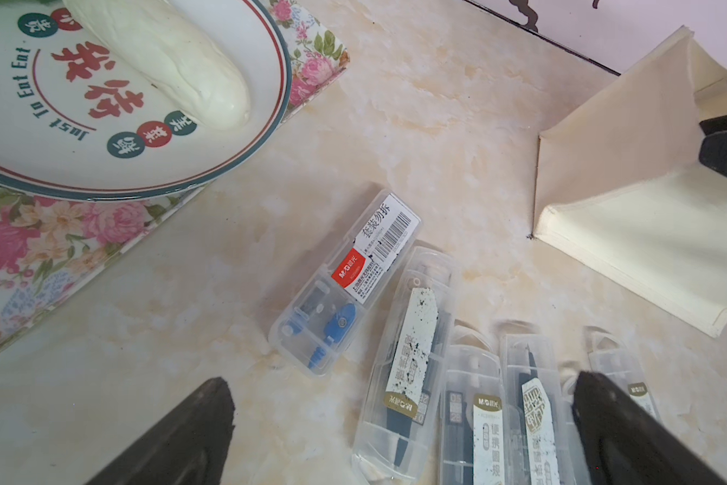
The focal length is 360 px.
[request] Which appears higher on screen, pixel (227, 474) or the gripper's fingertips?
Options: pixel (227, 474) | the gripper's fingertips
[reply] the gripper's fingertips
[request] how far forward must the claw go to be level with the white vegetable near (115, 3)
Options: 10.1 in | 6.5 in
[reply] 6.5 in
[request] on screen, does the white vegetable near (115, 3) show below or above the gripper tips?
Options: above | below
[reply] above
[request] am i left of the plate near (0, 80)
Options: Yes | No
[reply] No
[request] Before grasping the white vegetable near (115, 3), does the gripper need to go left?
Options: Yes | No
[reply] Yes
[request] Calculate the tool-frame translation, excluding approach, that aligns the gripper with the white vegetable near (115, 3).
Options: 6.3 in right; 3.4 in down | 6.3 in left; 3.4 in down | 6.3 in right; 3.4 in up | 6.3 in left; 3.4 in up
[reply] 6.3 in left; 3.4 in up
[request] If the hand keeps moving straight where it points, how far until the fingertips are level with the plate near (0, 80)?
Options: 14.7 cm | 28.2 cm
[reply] 14.7 cm
